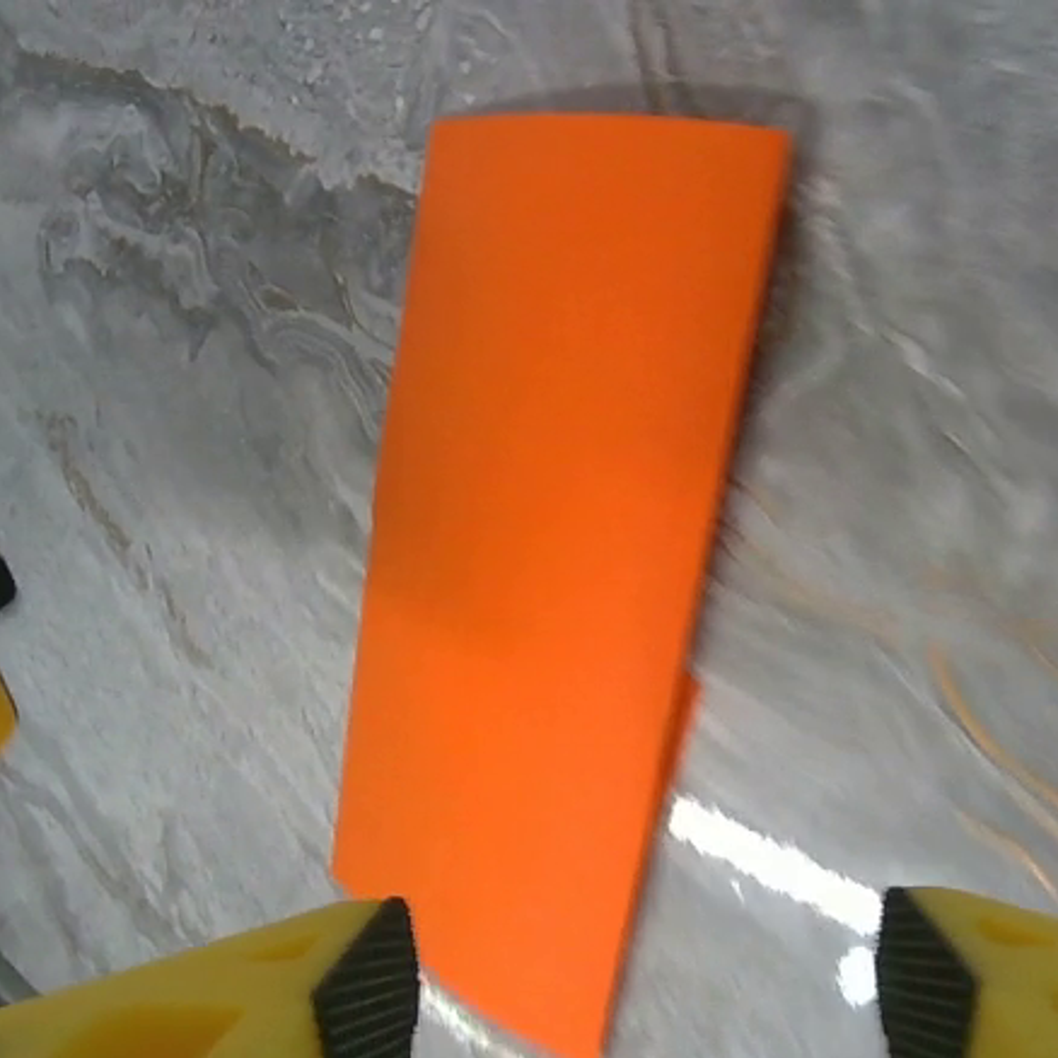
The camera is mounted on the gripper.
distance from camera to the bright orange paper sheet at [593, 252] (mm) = 184
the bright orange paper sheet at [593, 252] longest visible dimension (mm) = 196
